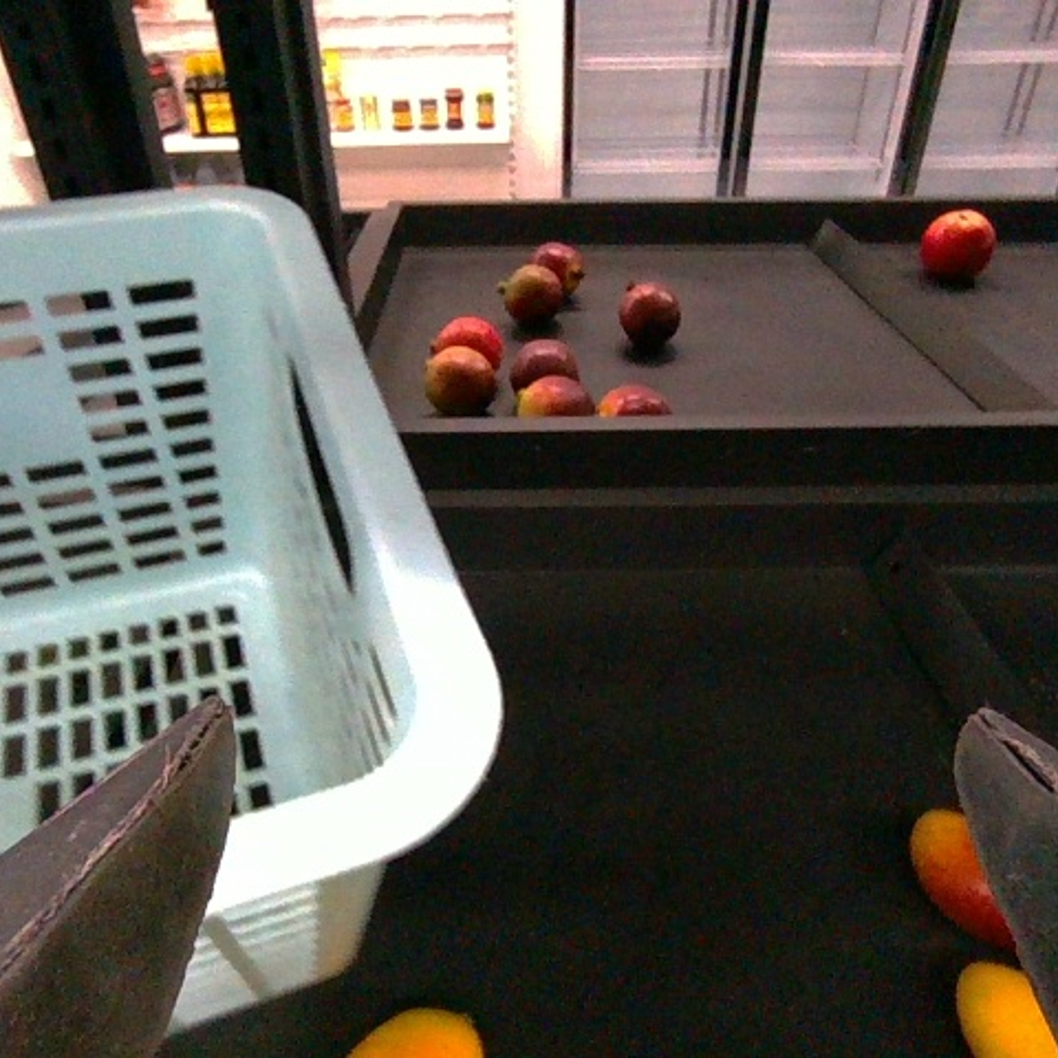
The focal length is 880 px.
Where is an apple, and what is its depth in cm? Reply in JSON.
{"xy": [955, 247], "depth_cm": 119.5}
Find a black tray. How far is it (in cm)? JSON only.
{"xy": [702, 915], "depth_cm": 50.4}
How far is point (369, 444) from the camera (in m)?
0.25
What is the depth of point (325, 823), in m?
0.17
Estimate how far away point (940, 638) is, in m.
0.68
